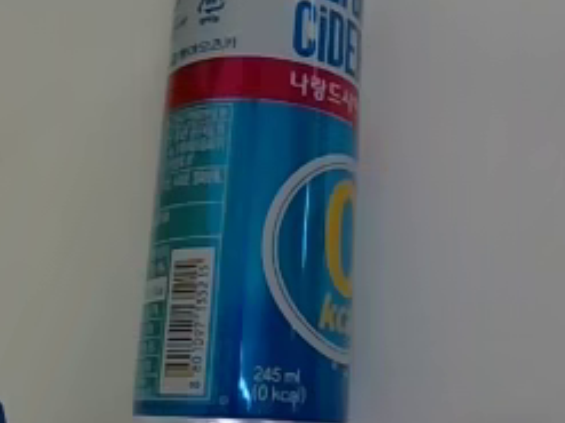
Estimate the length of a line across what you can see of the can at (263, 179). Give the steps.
Physical size ≈ 4.9 cm
Endpoints: (159, 169), (355, 189)
Size in pixels = √((355 - 159)² + (189 - 169)²) = 197 px
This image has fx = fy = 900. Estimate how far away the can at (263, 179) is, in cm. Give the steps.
Depth = focal length × physical size / size in pixels = 900 × 4.9 / 197 = 22.4 cm
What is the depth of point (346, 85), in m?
0.233
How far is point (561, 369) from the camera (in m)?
0.230
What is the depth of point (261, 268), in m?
0.208
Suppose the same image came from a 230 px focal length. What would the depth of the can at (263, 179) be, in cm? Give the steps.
Depth = focal length × physical size / size in pixels = 230 × 4.9 / 197 = 5.7 cm
